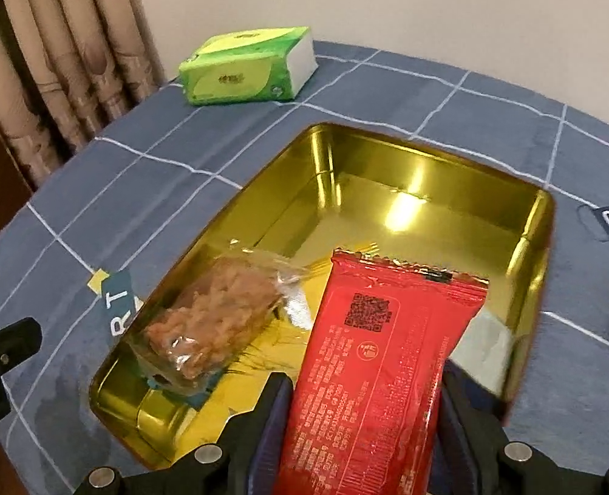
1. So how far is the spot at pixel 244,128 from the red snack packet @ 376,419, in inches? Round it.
13 inches.
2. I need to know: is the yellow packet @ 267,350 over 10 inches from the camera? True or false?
False.
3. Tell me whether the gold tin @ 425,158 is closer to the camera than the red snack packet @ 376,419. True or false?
False.
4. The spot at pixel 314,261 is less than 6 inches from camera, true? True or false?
False.
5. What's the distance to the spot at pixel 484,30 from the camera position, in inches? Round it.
14 inches.
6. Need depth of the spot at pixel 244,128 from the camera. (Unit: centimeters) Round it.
36 centimeters.
